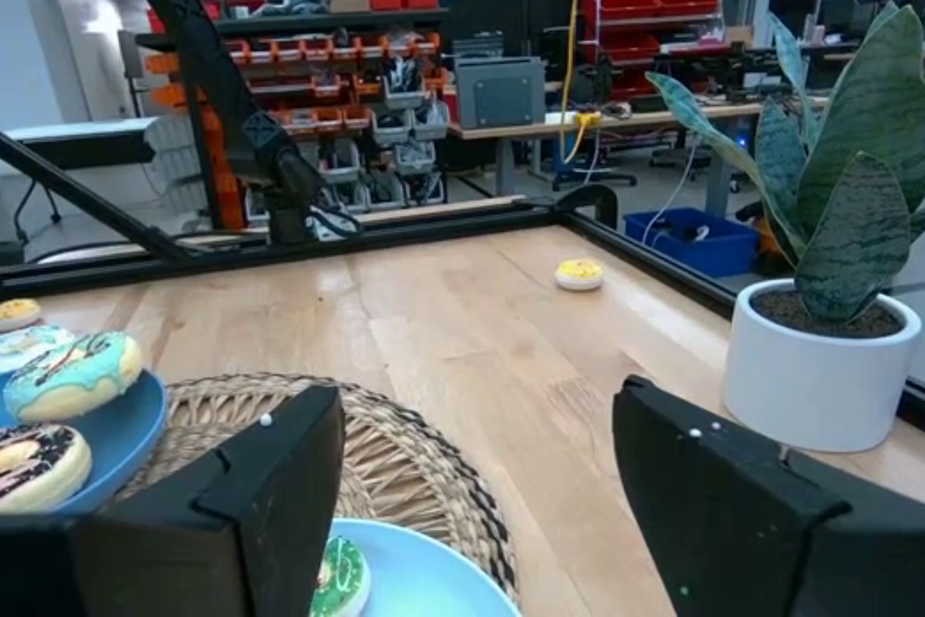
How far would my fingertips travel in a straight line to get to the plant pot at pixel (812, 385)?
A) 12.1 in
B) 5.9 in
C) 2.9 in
A
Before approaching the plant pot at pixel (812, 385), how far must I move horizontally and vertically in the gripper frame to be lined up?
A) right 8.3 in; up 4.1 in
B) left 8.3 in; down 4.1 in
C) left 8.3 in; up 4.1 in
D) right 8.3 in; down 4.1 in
D
